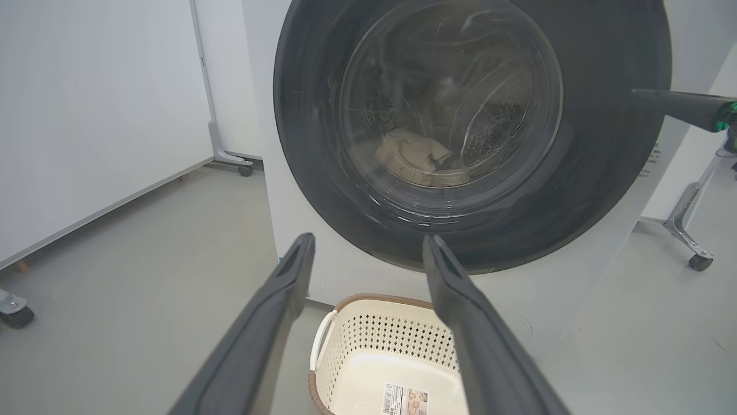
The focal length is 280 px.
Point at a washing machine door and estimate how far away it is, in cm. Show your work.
Location: (598, 161)
Opposite edges: (278, 136), (656, 136)
Size in the image = 656 - 278 = 378 px
Physical size ≈ 46.7 cm
Depth = focal length × physical size / size in the image = 280 × 46.7 / 378 = 34.6 cm
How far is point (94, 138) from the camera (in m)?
0.830
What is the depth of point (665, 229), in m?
1.063
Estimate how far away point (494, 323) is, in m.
0.064
